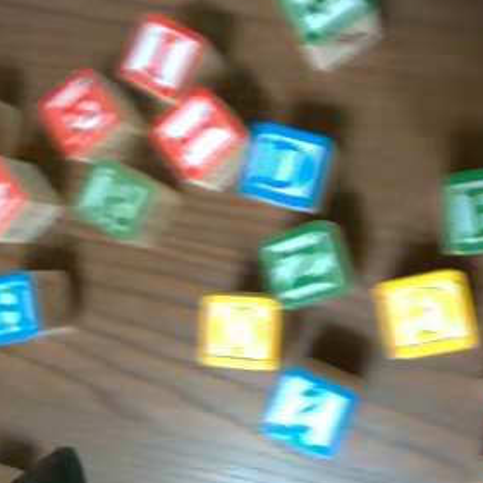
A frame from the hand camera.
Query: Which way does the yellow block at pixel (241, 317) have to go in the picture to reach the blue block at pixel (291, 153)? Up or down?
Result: up
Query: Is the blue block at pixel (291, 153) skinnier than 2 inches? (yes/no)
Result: yes
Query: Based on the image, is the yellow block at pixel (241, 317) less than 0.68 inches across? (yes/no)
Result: no
